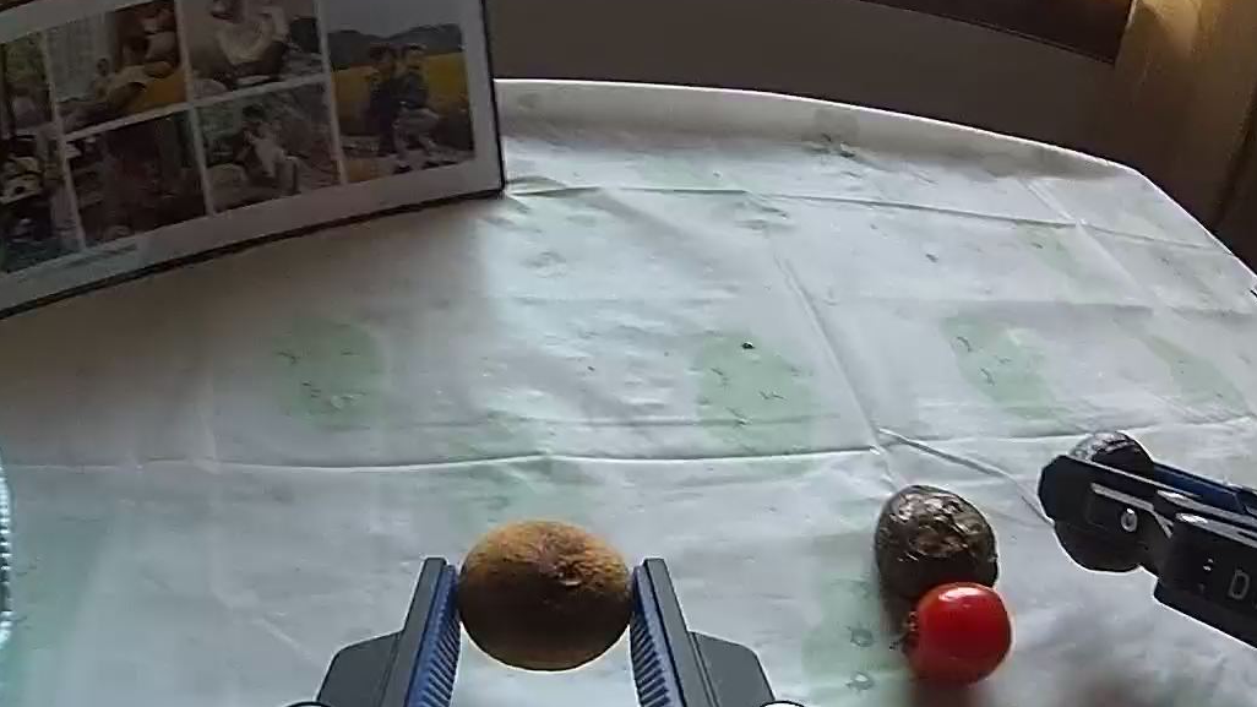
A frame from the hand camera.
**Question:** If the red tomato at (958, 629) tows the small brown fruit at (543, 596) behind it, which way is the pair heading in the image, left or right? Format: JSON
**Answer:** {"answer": "right"}

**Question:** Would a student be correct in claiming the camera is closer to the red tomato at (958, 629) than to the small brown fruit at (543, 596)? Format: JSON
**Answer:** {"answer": "no"}

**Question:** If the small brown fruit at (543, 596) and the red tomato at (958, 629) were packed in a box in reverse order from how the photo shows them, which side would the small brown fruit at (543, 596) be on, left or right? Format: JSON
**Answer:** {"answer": "right"}

